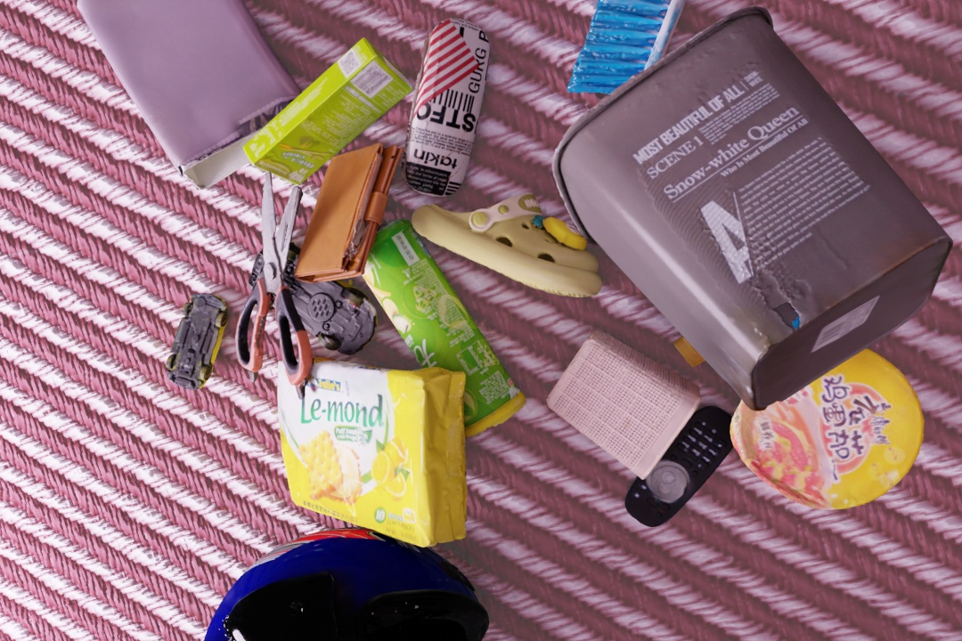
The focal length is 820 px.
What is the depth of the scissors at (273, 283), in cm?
79.6
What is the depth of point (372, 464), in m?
0.758
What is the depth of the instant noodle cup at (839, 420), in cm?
70.5
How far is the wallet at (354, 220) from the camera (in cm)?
77.5
